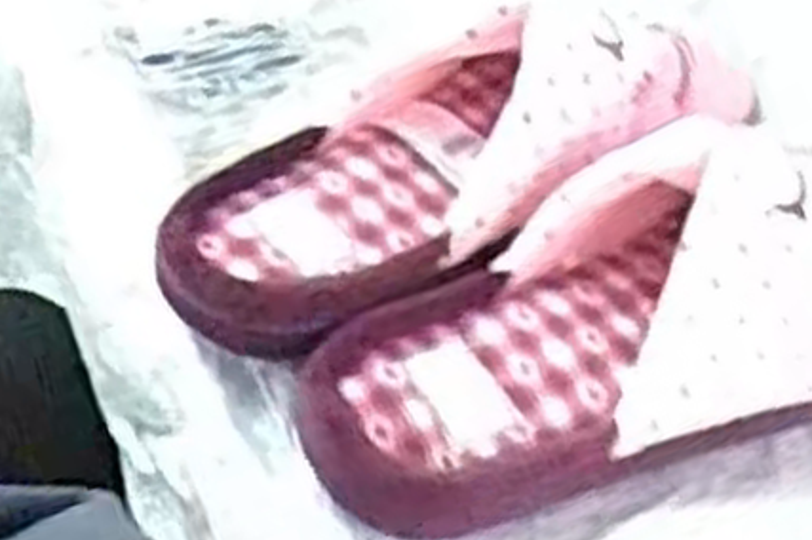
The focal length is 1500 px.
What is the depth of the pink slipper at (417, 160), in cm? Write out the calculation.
Opposite edges: (174, 312), (702, 34)
True size across the view ≈ 20.2 cm
Size in pixels = √((702 − 174)² + (312 − 34)²) = 597 px
Depth = focal length × true size / size in pixels = 1500 × 20.2 / 597 = 50.8 cm
